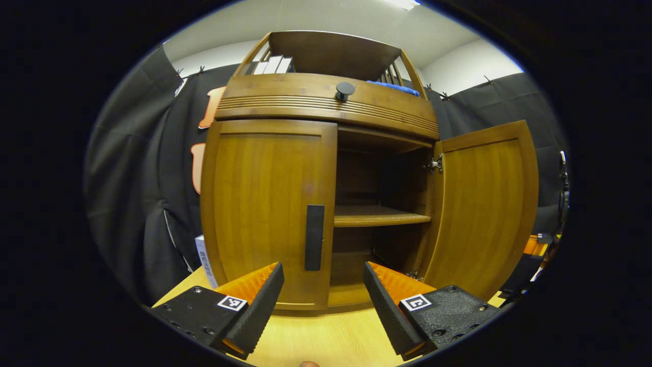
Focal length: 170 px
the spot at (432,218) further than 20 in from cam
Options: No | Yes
No
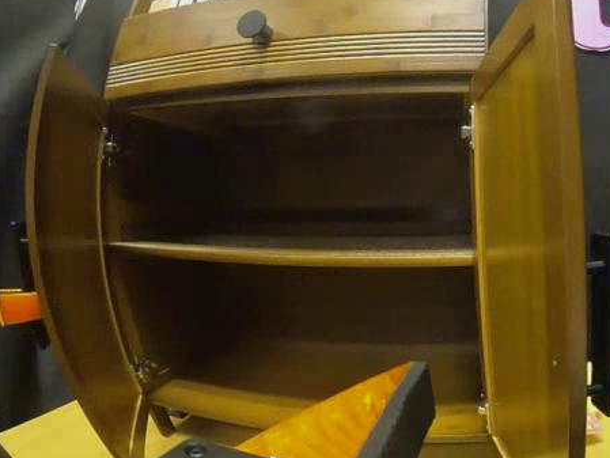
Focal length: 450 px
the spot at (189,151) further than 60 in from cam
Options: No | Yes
No
